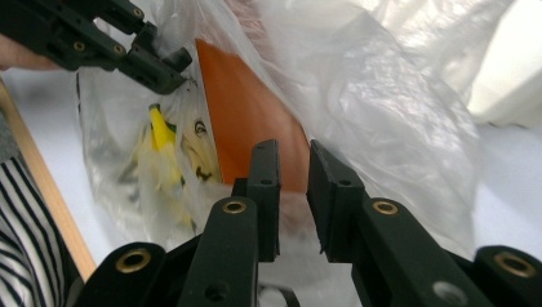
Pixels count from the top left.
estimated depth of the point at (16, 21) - 139 millimeters
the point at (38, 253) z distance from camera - 246 millimeters
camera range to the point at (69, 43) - 153 millimeters
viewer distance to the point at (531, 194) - 185 millimeters
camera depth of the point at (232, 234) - 61 millimeters
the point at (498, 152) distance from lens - 198 millimeters
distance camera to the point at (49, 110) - 239 millimeters
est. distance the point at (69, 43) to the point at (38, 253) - 201 millimeters
